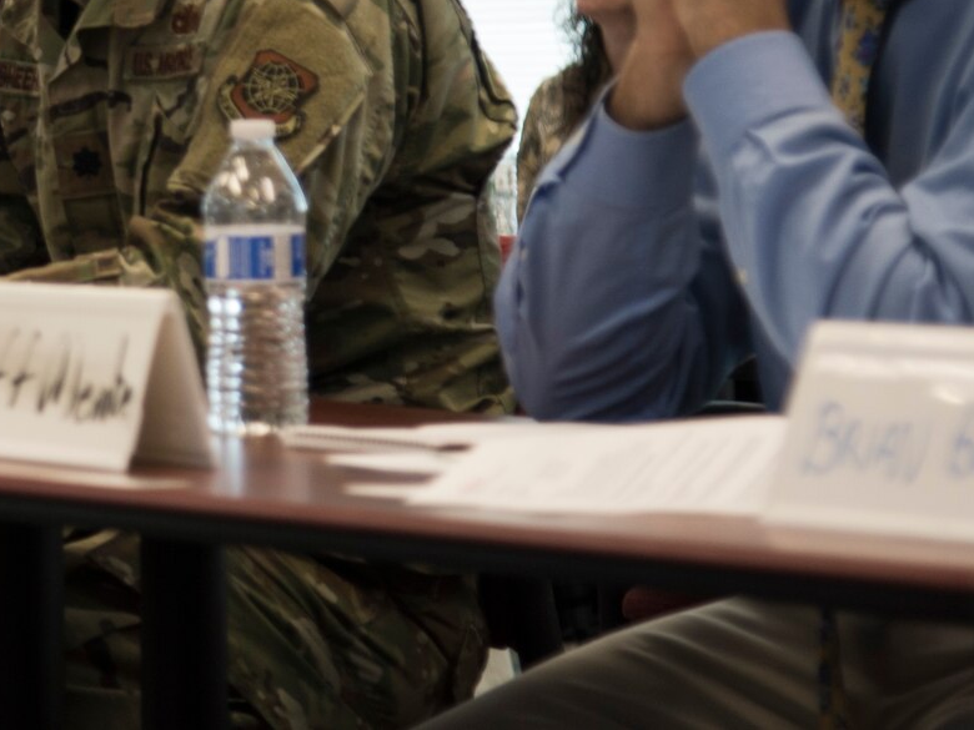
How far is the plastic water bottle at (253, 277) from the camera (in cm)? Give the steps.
Edge pixels: (255, 118), (253, 435)
Real span ≈ 21.3 cm
Span in pixels = sqrt((255 - 253)^2 + (435 - 118)^2) = 317 px
Focal length ≈ 5230 px
Distance = focal length * real span / span in pixels = 5230 * 21.3 / 317 = 351.4 cm
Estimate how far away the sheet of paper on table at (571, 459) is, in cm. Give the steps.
Edge pixels: (400, 491), (774, 478)
Real span ≈ 19.3 cm
Span in pixels = sqrt((774 - 400)^2 + (491 - 478)^2) = 374 px
Distance = focal length * real span / span in pixels = 5230 * 19.3 / 374 = 269.9 cm
